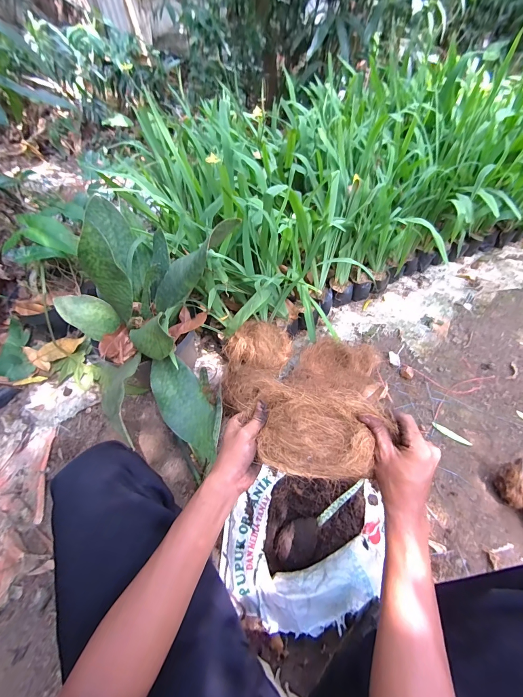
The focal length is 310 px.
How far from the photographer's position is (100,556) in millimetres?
387

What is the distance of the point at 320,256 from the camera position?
3.315 feet

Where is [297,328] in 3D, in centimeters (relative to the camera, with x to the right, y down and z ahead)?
(11.7, -6.7, 101.9)

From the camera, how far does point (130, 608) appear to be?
0.337 meters

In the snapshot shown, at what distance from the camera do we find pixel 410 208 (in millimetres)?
1024

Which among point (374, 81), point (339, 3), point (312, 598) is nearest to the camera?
point (312, 598)

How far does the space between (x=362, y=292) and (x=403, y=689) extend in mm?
970

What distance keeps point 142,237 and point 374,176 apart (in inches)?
27.90

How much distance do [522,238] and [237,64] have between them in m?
1.651

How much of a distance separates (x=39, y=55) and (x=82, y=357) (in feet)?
5.742

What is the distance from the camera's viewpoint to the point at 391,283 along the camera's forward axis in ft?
3.798

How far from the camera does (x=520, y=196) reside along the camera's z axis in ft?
3.533

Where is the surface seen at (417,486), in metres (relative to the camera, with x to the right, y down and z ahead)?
(0.189, 0.168, 0.377)

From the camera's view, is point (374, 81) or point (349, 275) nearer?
point (349, 275)

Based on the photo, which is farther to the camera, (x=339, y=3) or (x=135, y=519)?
(x=339, y=3)

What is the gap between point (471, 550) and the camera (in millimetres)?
675

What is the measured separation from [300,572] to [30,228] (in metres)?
1.106

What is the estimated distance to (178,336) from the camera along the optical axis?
2.643ft

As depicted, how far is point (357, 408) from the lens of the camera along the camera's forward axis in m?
0.429

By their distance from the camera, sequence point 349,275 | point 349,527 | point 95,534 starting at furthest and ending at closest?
point 349,275 > point 349,527 > point 95,534

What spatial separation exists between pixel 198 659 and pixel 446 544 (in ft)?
1.854

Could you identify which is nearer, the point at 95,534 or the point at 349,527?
the point at 95,534

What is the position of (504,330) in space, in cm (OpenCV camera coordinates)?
(81.5, -6.0, 104.1)
